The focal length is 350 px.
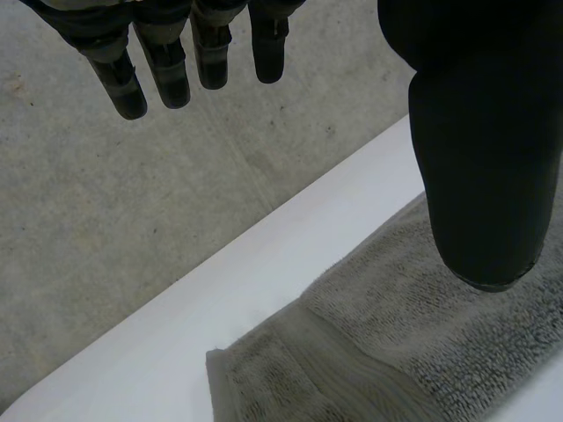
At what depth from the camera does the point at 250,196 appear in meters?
0.694

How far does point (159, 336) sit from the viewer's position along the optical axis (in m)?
0.462

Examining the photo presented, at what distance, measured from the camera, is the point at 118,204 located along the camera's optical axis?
59.8cm

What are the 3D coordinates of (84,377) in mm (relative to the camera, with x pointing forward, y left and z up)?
(478, 276, -229)

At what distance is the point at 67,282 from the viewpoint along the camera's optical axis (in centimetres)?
57.4

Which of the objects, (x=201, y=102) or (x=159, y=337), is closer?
(x=159, y=337)

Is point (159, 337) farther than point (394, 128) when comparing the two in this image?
No

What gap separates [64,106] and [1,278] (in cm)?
28.9

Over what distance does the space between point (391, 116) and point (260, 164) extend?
1.166 feet

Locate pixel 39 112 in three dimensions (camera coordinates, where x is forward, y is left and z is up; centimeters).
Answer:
(54.2, 38.5, 16.2)

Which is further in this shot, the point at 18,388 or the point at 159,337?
the point at 18,388

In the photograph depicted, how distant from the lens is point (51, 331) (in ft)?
1.865

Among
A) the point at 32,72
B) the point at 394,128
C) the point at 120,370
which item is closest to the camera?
the point at 120,370

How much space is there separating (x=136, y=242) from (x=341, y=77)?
547mm

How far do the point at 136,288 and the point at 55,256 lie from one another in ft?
0.460

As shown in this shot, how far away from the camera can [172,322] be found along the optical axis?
48.0 centimetres

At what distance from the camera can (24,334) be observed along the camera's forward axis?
1.816ft

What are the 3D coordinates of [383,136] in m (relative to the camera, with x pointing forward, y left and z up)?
(0.771, -0.225, 0.173)

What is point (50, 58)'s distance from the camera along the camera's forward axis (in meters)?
0.543

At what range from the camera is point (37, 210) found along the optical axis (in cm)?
55.0

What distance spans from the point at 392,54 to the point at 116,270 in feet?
2.501

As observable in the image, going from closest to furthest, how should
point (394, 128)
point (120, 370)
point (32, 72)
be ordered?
point (120, 370) < point (32, 72) < point (394, 128)

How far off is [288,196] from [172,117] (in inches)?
10.72
